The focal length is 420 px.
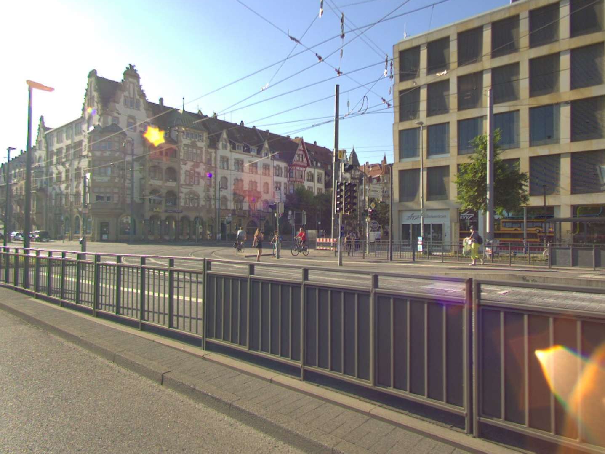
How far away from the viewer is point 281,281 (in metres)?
13.3

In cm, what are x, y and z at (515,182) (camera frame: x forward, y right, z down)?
(2686, 1353, -278)

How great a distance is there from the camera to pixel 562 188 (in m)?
30.9

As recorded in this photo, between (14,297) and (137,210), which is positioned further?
(137,210)

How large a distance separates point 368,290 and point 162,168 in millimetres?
57437

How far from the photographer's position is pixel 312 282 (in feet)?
42.9

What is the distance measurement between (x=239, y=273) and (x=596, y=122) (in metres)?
28.5

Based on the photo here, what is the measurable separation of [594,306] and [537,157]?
27014mm

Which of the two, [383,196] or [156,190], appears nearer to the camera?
[383,196]

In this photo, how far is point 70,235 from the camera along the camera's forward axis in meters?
65.3

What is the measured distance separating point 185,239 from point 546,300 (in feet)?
208

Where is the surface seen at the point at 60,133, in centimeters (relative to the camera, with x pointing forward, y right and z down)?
(6931, -4039, -1522)

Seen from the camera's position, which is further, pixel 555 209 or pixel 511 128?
pixel 555 209

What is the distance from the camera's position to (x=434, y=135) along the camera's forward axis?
124 feet

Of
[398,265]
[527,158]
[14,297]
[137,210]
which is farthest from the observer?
[137,210]

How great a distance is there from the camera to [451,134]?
36.4m

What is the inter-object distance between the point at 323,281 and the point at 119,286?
597 cm

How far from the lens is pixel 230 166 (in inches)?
2973

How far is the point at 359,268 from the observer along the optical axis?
18.1 metres

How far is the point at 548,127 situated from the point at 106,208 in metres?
53.1

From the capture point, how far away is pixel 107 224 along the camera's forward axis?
2342 inches

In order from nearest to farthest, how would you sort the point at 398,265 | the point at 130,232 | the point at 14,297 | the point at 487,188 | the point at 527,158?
the point at 14,297 → the point at 398,265 → the point at 487,188 → the point at 527,158 → the point at 130,232

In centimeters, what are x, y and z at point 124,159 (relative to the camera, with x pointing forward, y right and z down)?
(6068, -2591, -954)
